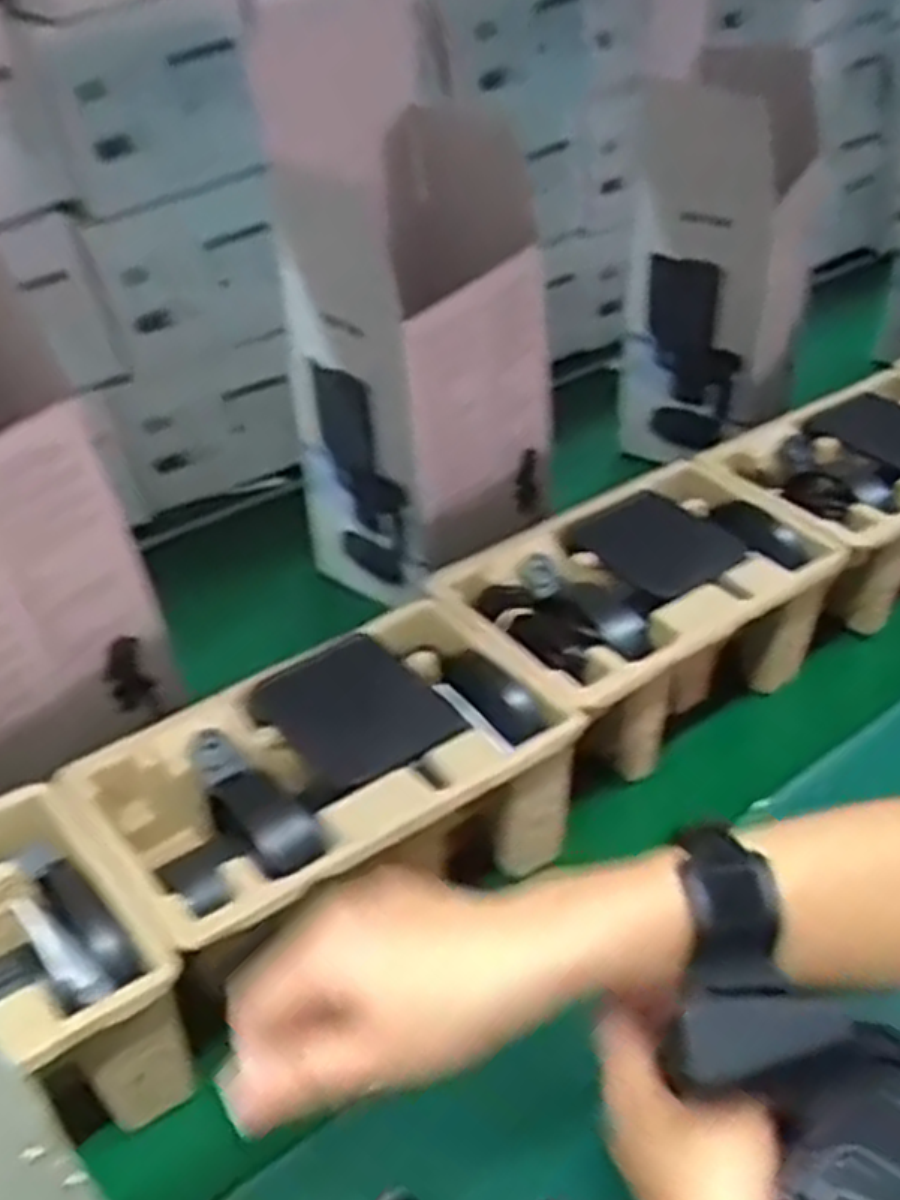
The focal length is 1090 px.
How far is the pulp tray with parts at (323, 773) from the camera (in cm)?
57.4
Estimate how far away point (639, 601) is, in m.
0.643
